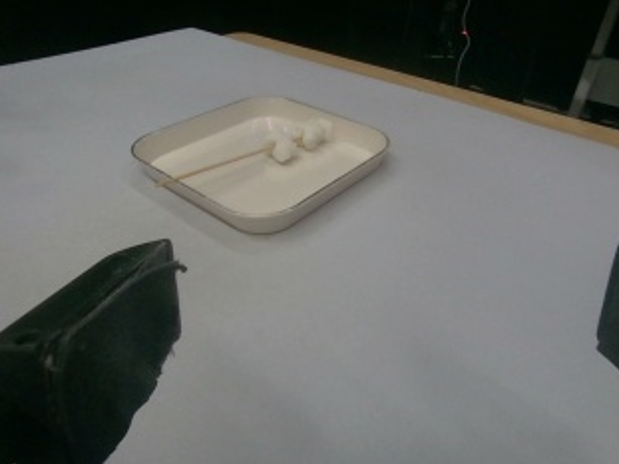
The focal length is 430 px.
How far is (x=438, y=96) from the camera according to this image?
1.477 ft

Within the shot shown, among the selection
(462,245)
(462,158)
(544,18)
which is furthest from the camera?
(544,18)

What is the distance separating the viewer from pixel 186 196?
288mm

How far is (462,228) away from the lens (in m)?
0.269

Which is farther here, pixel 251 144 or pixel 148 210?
pixel 251 144

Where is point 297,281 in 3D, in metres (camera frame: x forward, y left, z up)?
(0.235, 0.006, -0.027)

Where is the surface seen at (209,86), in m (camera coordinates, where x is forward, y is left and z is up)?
(0.472, 0.105, 0.156)

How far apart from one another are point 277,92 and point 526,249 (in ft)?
1.009

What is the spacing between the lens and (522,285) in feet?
0.747

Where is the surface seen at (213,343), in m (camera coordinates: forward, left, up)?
(0.204, 0.044, -0.052)

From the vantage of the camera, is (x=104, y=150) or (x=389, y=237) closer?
(x=389, y=237)

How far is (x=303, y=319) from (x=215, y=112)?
0.226 meters

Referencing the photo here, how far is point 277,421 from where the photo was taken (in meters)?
0.173

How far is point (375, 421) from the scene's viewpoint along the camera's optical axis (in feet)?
0.563

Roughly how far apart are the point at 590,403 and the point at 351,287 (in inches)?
4.72

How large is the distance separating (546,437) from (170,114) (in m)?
0.386

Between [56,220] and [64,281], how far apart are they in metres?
0.063

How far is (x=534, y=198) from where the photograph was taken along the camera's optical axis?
295mm

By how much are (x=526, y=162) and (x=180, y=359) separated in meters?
0.294

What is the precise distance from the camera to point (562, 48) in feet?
4.830

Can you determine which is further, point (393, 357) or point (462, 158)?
point (462, 158)

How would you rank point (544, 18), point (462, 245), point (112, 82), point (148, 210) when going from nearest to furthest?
point (462, 245) < point (148, 210) < point (112, 82) < point (544, 18)

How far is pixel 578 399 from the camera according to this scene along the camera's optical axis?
17.5cm
